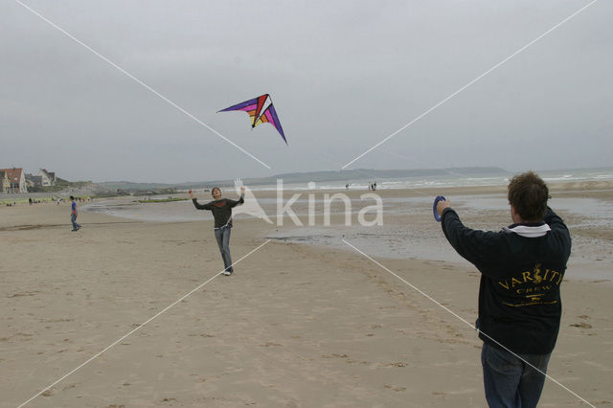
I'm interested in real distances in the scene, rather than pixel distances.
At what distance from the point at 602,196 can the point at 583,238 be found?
59.2ft

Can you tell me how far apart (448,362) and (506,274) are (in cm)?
224

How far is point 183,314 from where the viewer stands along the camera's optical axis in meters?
5.64

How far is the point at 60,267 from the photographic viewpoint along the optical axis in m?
8.97

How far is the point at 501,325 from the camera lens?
7.07 ft

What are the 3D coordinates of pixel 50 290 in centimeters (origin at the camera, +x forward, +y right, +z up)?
(693, -397, -134)

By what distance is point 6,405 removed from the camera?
10.7ft

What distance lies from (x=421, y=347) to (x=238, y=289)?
345 cm

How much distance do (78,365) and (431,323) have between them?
12.0 feet

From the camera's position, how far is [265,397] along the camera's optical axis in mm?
3365

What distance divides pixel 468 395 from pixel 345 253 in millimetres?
7314

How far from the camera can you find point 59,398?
3365 mm

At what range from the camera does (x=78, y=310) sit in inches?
229

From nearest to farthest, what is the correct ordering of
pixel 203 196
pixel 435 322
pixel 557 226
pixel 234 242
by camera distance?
pixel 557 226 → pixel 435 322 → pixel 234 242 → pixel 203 196

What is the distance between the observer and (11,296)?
6574mm

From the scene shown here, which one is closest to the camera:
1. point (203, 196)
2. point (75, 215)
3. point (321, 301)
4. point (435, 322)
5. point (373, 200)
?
point (435, 322)

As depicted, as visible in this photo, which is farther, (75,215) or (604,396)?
(75,215)

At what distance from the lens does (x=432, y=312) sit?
5578 millimetres

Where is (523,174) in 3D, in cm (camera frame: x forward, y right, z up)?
(210, 102, 14)

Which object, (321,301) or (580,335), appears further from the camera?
(321,301)

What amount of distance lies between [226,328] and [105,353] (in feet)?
4.19

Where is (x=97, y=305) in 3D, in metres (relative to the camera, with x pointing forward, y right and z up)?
(6.11, -2.86, -1.38)

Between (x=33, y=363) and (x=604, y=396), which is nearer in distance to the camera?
(x=604, y=396)
